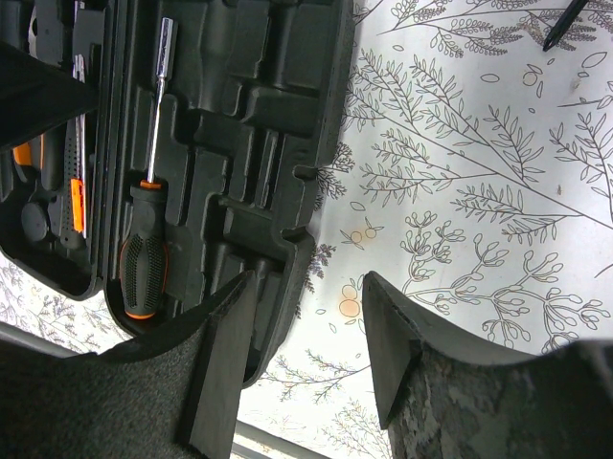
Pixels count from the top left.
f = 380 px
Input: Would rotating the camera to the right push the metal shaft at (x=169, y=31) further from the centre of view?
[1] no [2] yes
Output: [2] yes
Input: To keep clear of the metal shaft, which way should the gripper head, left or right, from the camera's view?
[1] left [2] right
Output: [2] right
